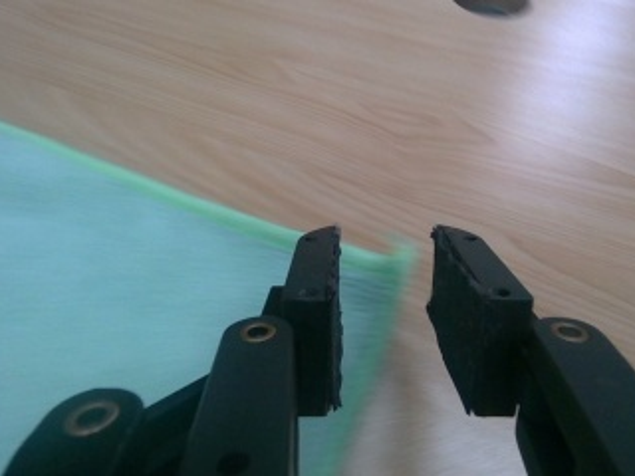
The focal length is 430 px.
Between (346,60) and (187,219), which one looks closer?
(187,219)

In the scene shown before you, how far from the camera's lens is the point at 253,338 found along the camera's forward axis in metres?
0.072

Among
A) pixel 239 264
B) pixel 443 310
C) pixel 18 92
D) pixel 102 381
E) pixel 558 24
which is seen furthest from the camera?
pixel 558 24

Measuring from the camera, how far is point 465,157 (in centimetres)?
17.6

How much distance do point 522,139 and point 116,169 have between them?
0.555ft

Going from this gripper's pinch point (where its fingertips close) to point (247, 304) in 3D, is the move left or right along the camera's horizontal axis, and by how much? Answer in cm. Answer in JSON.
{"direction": "left", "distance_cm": 4.0}

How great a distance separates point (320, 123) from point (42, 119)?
11.8 centimetres

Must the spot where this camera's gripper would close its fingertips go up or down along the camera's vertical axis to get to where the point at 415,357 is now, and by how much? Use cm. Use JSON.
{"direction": "down", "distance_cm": 2.8}

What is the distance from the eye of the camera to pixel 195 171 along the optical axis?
0.566 feet

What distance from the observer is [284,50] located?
0.727 feet

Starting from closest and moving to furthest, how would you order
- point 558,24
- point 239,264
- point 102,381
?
point 102,381 < point 239,264 < point 558,24

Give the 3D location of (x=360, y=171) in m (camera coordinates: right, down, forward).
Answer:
(0.017, -0.027, 0.172)

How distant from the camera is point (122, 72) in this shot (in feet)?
0.690

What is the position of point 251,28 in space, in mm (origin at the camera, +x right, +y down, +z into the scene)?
(-35, -112, 233)

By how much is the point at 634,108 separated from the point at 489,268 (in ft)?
0.584

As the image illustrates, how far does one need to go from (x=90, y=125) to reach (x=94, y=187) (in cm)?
3.7

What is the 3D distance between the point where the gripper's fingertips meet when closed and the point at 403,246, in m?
0.042

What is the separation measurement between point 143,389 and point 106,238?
0.058 metres

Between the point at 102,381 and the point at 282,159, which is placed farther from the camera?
the point at 282,159

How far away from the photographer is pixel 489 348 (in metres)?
0.074

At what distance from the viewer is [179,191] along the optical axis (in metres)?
0.167

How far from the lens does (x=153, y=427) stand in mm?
63

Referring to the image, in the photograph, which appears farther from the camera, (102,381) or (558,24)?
(558,24)

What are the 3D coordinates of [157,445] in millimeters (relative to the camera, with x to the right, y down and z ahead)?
(-23, 30, 63)

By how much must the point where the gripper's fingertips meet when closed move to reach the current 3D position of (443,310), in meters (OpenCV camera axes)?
(0.010, 0.007, -0.018)

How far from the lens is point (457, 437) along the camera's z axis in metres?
0.114

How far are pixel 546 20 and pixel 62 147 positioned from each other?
0.259 m
